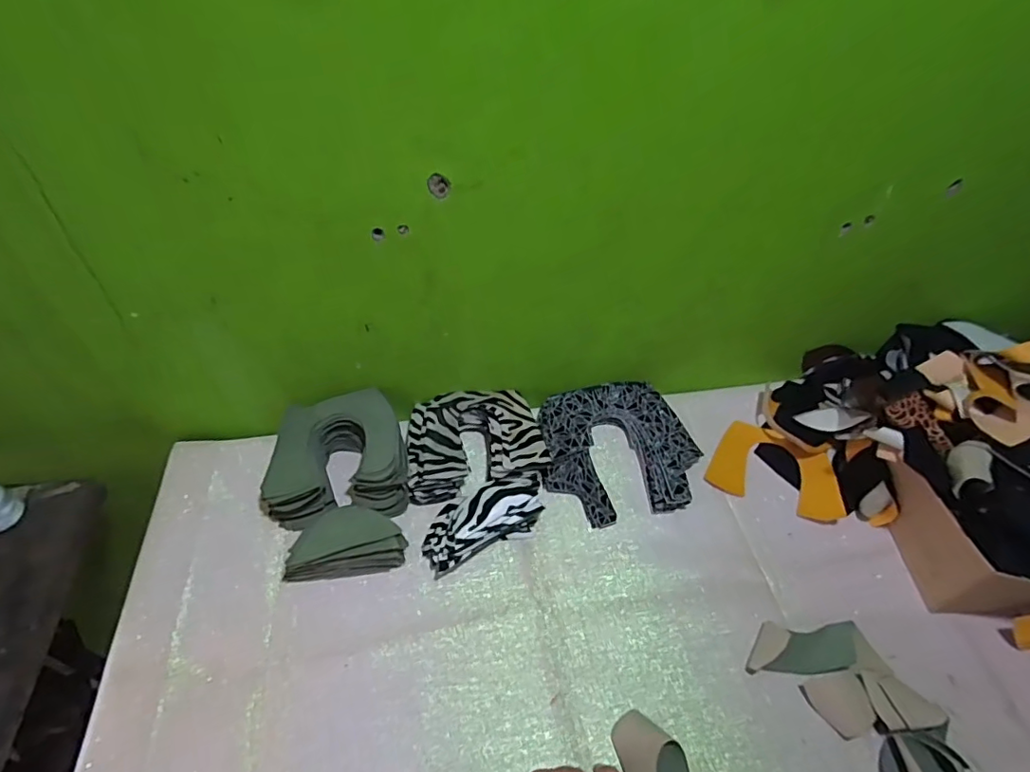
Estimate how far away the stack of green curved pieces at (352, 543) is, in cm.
59.0
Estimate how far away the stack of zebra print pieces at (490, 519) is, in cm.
61.7
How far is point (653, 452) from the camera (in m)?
0.68
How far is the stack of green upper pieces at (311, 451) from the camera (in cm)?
64.9
